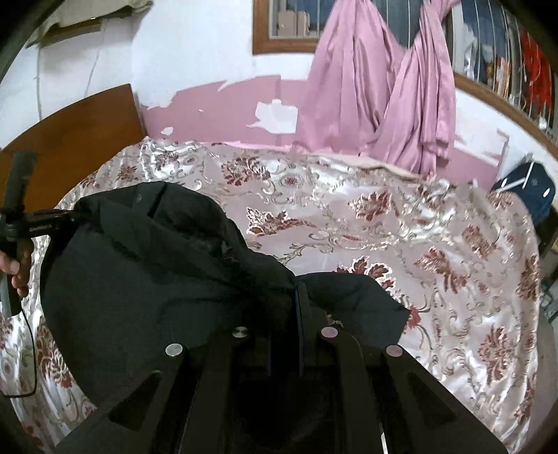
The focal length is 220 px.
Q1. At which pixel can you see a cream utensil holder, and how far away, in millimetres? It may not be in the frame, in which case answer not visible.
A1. not visible

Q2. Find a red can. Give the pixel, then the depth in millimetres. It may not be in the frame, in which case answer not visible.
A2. not visible

